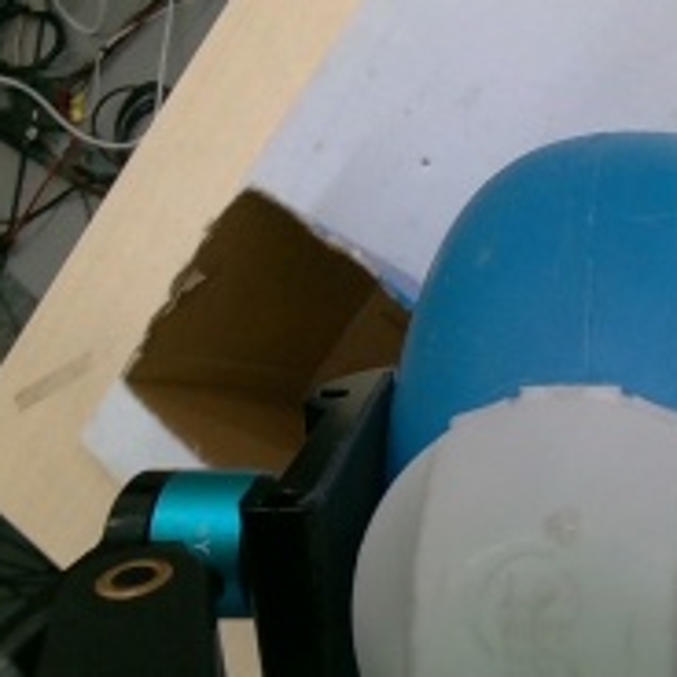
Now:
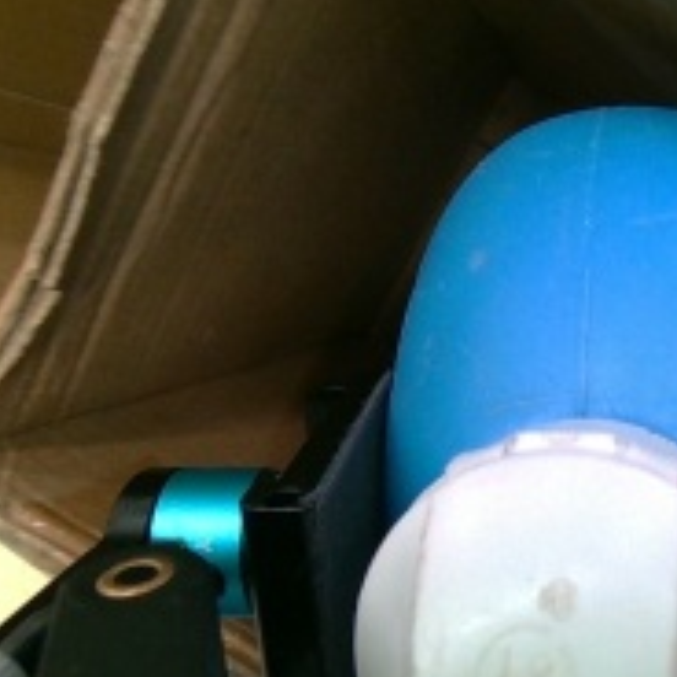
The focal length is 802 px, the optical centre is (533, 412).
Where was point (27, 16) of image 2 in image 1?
[281, 338]
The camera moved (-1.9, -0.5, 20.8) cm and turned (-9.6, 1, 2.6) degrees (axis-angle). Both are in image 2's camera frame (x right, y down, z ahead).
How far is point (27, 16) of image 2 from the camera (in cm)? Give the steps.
In image 1: (281, 338)
Lens distortion: small
Without the rotation = (281, 338) rotated by (9.6, -1, -2.6) degrees = (252, 211)
Disparity in x = 252 − 27 = 225 px
Pixels from centre = 252 − 533 = -281 px
Depth = (focal length × move right − pixels from centre × move ahead) ÷ disparity = (802 × (-1.9) − (-281) × 20.8) ÷ 225 = (-1523.8 − (-5844.8)) ÷ 225 = 4321 ÷ 225 = 19.2 cm
